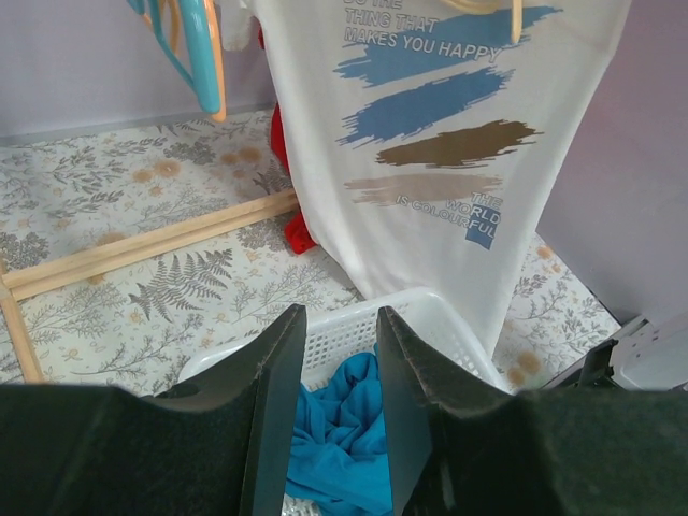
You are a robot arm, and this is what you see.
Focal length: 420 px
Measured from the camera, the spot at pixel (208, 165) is 0.72 m away.
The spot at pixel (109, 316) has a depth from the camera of 0.53 m.
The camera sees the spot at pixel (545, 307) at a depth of 0.74 m.
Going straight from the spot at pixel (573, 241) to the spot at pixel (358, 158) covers 0.56 m.
